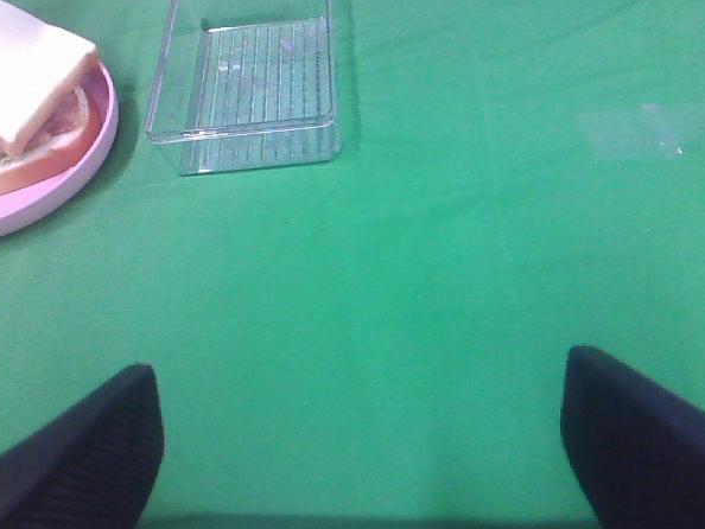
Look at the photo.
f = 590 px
[request] What's the range from the camera to the plate at (x=43, y=187)? Answer in a sentence.
[reply] I'd estimate 17.5 in.
[request] How much distance separates the camera from the point at (x=496, y=286)? Answer in a sentence.
[reply] I'd estimate 14.5 in.
[request] Report the depth value at the point at (x=613, y=486). Tell me briefly.
[reply] 4.1 in or so.
[request] Give me the depth of the point at (x=702, y=159). Tell me briefly.
[reply] Depth: 15.9 in.
[request] Would the point at (x=46, y=476) be farther from the viewpoint than the point at (x=639, y=229)? True or false?
[reply] false
